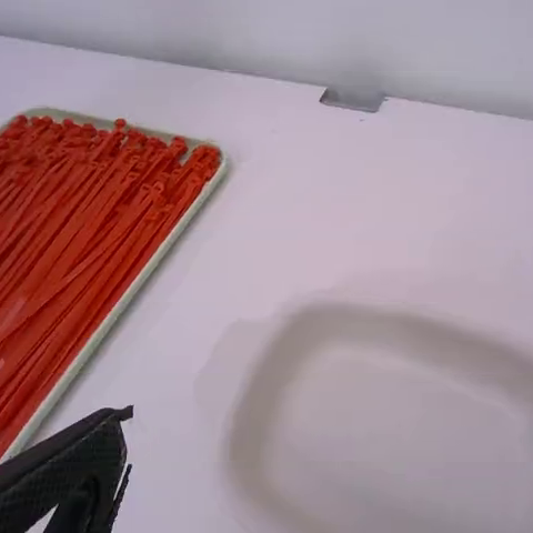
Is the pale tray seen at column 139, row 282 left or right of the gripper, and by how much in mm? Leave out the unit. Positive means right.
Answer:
-146
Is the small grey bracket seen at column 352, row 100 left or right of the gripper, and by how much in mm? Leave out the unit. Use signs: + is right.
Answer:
19
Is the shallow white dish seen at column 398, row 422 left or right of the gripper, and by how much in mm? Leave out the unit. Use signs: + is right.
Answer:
38
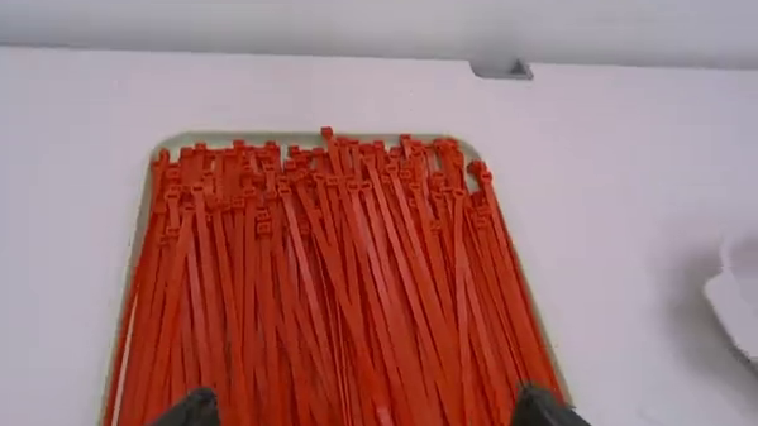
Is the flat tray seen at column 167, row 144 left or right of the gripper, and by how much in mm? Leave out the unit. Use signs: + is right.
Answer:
-152
